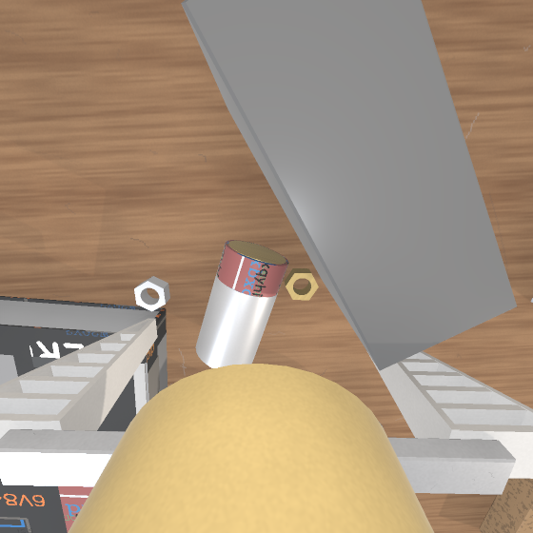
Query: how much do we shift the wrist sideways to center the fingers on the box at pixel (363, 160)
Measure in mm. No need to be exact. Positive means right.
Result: 25
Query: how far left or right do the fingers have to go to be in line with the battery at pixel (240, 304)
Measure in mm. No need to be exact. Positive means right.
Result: -9
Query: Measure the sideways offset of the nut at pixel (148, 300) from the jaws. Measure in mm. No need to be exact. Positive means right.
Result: -65
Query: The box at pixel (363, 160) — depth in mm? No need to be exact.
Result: 60
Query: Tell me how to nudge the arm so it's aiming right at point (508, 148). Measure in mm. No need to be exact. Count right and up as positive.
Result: (127, 85)
